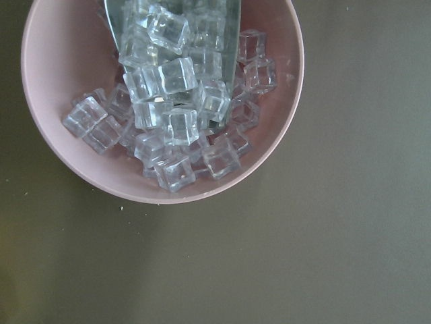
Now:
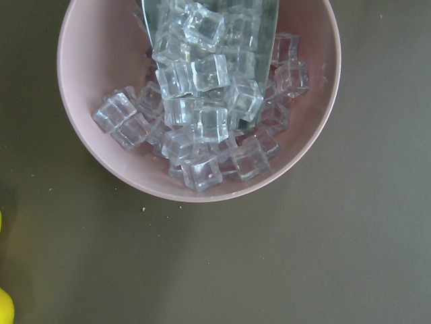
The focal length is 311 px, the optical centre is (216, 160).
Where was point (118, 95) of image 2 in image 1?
[87, 99]
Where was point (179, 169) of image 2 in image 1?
[153, 170]
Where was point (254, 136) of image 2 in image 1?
[226, 133]
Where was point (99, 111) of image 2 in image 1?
[69, 116]
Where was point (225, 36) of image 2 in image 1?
[191, 36]
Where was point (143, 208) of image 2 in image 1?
[121, 207]
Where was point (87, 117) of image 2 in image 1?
[57, 123]
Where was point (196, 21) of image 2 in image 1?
[161, 24]
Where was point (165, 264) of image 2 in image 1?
[146, 260]
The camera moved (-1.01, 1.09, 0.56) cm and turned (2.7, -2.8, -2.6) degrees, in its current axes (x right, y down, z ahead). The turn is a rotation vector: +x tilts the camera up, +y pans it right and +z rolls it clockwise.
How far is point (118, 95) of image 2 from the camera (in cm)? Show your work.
Match in image 1: (87, 99)
Lens distortion: small
Without the rotation = (87, 99) rotated by (-2.7, 2.8, 2.6) degrees = (108, 110)
Shift in y = 110 - 95 = 15 px
Pixels from centre = 110 - 160 = -50 px
Depth = (focal length × move down - pixels from centre × move ahead) / shift = (311 × 1.09 - (-50) × 0.56) / 15 = (338.99 - (-28)) / 15 = 366.99 / 15 = 24.5 cm
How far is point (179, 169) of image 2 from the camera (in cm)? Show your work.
Match in image 1: (153, 170)
Lens distortion: small
Without the rotation = (153, 170) rotated by (-2.7, 2.8, 2.6) degrees = (168, 182)
Shift in y = 182 - 169 = 13 px
Pixels from centre = 182 - 160 = 22 px
Depth = (focal length × move down - pixels from centre × move ahead) / shift = (311 × 1.09 - 22 × 0.56) / 13 = (338.99 - 12.32) / 13 = 326.67 / 13 = 25.1 cm
